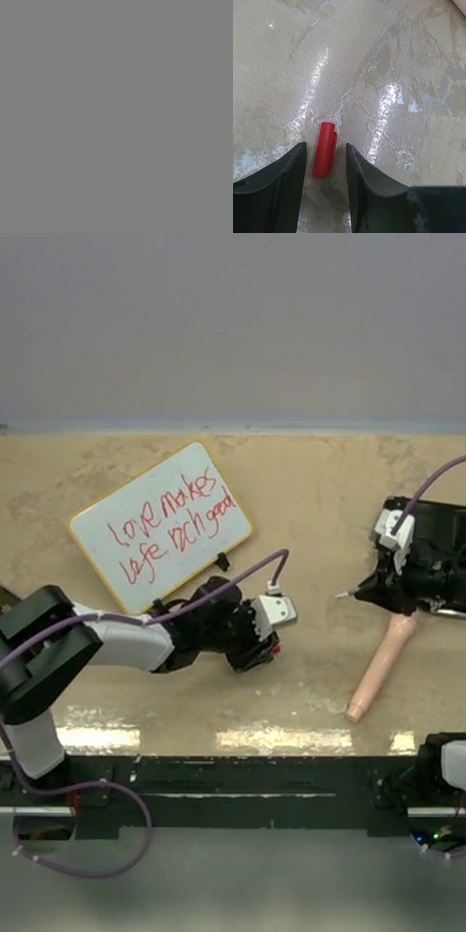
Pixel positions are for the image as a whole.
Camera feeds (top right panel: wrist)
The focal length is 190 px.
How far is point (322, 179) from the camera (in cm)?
15.0
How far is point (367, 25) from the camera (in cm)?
16.5
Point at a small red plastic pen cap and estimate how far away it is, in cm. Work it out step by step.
Position in the image: (324, 155)
Edge pixels: (321, 177), (329, 122)
Size in the image = sqrt((329 - 321)^2 + (177 - 122)^2) = 56 px
Physical size ≈ 4.2 cm
Depth = focal length * physical size / size in the image = 190 * 4.2 / 56 = 14.2 cm
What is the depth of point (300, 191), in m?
0.122
